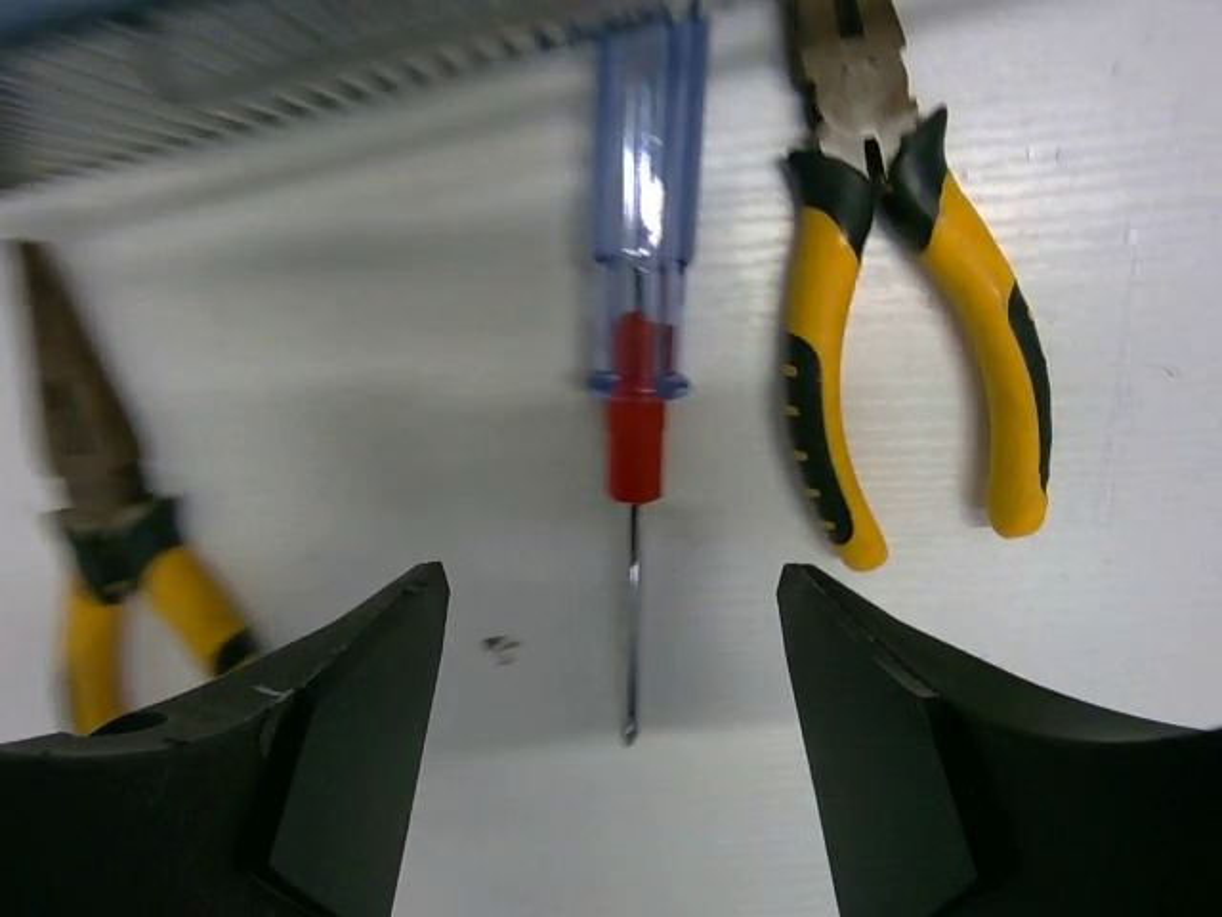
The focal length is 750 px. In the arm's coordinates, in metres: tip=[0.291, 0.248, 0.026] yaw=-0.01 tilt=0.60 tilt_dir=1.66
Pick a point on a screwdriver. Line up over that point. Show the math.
Screwdriver: at (652, 62)
Going straight down, the gripper lands at: (622, 518)
Error right in the image ~ 0.007 m
Error up in the image ~ 0.103 m
Image right, in the arm's axes = (cos(yaw), sin(yaw)) = (cos(-0.01), sin(-0.01)) = (1.000, -0.010)
Image up, in the arm's axes = (-sin(yaw), cos(yaw)) = (0.010, 1.000)
Move = error right * image right + error up * image up = 0.007 * (1.000, -0.010) + 0.103 * (0.010, 1.000) = (0.008, 0.103) m
New position = tip + move = (0.291, 0.248) + (0.008, 0.103) = (0.299, 0.351) m
Length of the move = sqrt(0.008**2 + 0.103**2) = 0.103 m
Lined up already (within 0.02 m)? 0.103 >= 0.02, so no
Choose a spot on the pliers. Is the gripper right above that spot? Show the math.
Pliers: at (875, 153)
Going straight down, the gripper lands at: (622, 518)
Error right in the image ~ 0.053 m
Error up in the image ~ 0.084 m
Image right, in the arm's axes = (cos(yaw), sin(yaw)) = (cos(-0.01), sin(-0.01)) = (1.000, -0.010)
Image up, in the arm's axes = (-sin(yaw), cos(yaw)) = (0.010, 1.000)
Move = error right * image right + error up * image up = 0.053 * (1.000, -0.010) + 0.084 * (0.010, 1.000) = (0.054, 0.083) m
New position = tip + move = (0.291, 0.248) + (0.054, 0.083) = (0.345, 0.331) m
Length of the move = sqrt(0.054**2 + 0.083**2) = 0.099 m
Lined up (within 0.02 m)? 0.099 >= 0.02, so no
